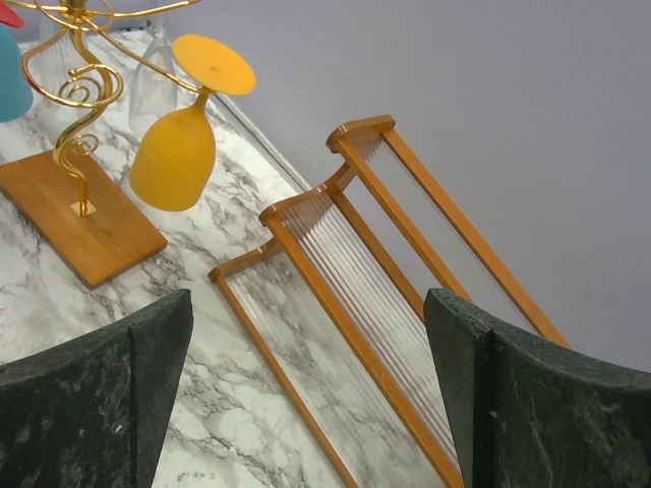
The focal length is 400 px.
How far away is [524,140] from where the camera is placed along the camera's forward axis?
0.546 meters

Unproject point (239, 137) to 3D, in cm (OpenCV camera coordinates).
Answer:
(-17.5, -21.5, 79.5)

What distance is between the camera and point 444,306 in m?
0.127

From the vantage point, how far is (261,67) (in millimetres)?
755

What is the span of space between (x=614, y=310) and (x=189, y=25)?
91.9 cm

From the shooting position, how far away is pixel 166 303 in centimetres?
12.5

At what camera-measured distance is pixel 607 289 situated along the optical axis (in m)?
0.571

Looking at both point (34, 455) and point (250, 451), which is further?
point (250, 451)

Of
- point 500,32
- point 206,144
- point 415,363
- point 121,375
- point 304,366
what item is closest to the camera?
point 121,375

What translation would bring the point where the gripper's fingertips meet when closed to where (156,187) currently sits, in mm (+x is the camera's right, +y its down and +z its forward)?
(-172, -79, 267)

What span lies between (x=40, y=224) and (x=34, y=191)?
52mm

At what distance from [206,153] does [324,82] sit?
0.357 meters

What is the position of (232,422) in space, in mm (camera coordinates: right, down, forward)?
(-124, 230, 520)

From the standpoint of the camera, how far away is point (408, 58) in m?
0.588

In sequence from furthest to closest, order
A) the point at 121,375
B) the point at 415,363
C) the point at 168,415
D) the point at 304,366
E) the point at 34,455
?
the point at 415,363 > the point at 304,366 > the point at 168,415 > the point at 121,375 > the point at 34,455

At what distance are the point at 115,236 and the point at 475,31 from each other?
0.561 metres

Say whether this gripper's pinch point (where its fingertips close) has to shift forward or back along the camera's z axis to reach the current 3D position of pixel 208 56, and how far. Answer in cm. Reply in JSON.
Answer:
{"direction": "forward", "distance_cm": 20.7}

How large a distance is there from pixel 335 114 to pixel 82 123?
406 millimetres

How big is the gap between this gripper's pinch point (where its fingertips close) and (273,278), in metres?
0.520

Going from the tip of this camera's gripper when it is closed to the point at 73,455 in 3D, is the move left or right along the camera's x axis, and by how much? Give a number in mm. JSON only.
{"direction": "left", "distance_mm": 42}

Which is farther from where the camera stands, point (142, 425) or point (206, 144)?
point (206, 144)

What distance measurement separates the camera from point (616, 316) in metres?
0.581

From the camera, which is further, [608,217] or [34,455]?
[608,217]

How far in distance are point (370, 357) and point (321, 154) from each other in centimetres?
42.8

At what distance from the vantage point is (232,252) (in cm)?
65.2

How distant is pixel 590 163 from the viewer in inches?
20.15

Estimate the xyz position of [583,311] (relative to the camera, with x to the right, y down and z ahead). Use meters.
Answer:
(0.392, 0.101, 0.607)
